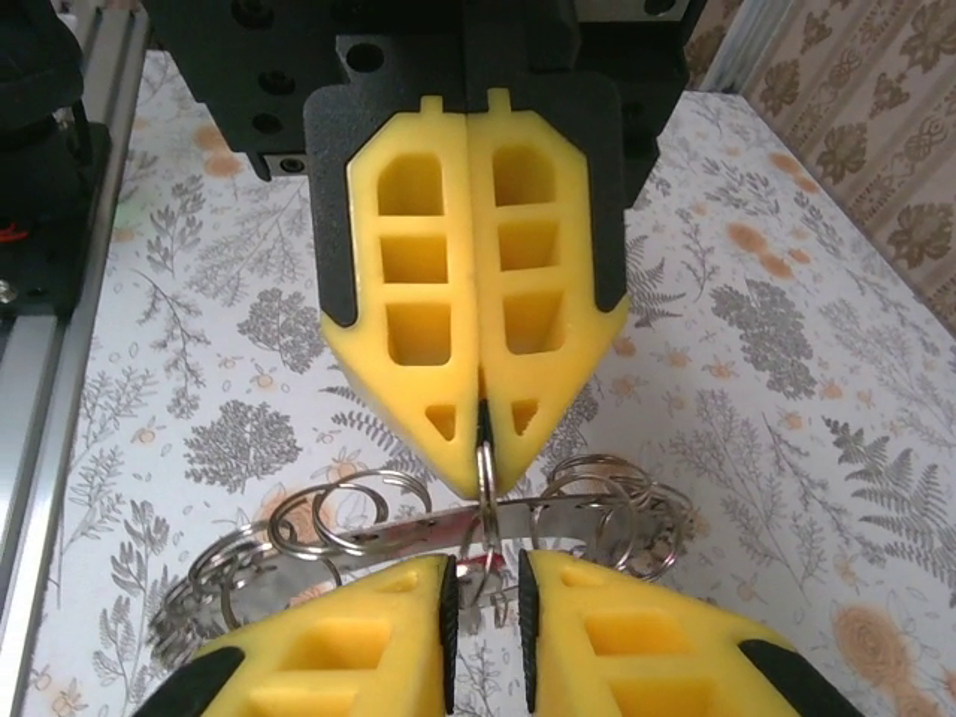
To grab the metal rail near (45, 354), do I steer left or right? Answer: left
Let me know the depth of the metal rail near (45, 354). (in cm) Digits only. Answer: 34.8
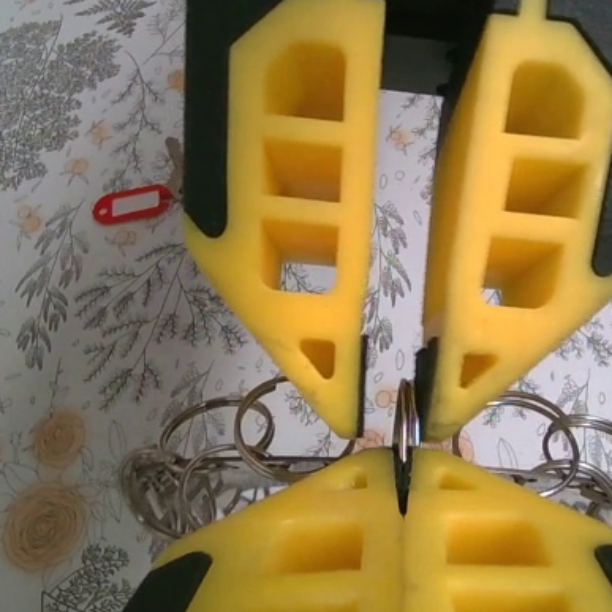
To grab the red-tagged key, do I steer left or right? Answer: left
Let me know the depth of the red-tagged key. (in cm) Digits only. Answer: 38.3
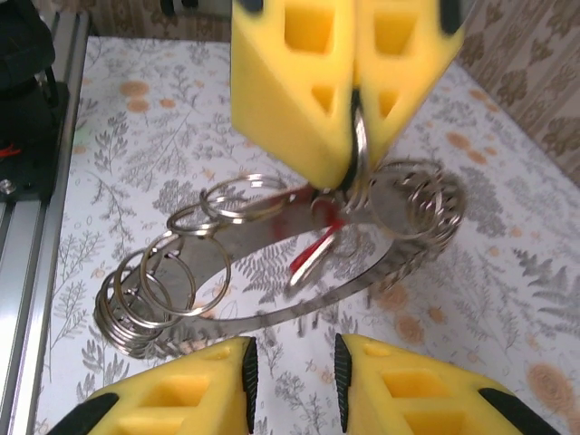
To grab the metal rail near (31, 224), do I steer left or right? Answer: left
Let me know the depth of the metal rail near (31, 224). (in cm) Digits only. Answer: 34.1
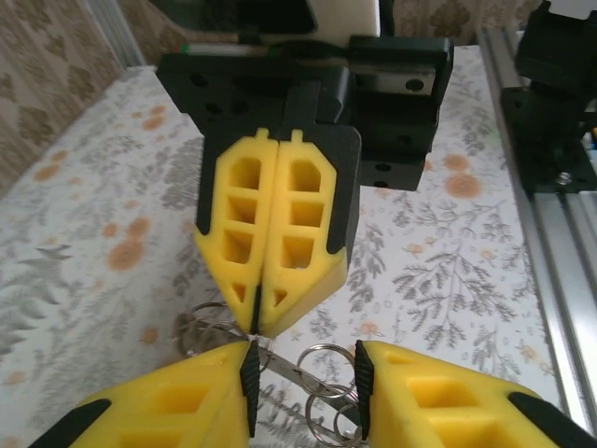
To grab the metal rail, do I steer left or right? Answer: right
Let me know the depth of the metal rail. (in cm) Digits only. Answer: 36.4
